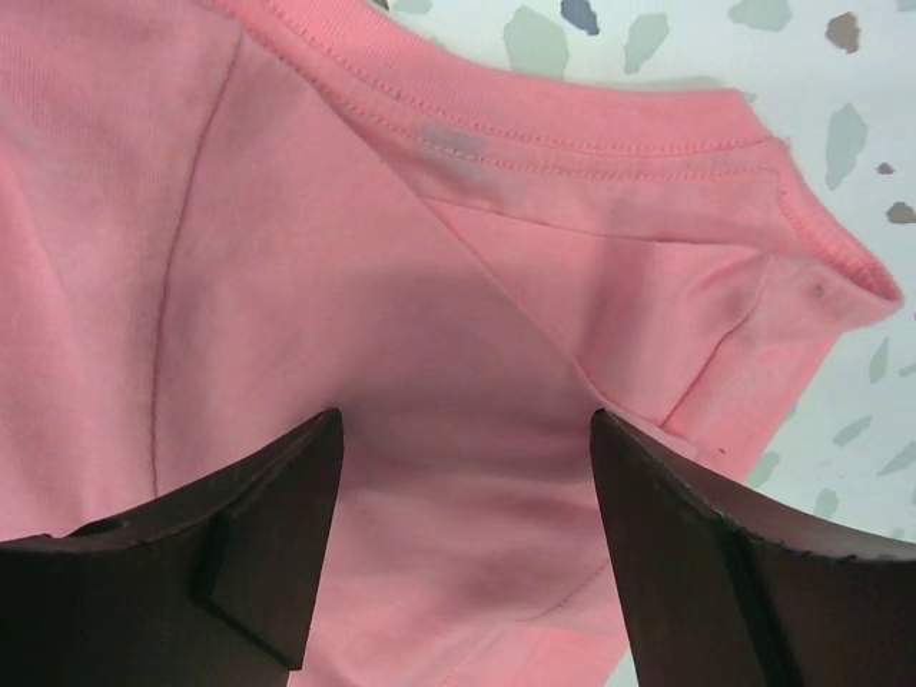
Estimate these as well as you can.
1. am I lined up on the salmon-pink t-shirt at (281, 211) to within 25 millimetres
No.
2. Tell me whether the jaws would still fall short of the salmon-pink t-shirt at (281, 211) once pushed 14 millimetres along their axis.
Yes.
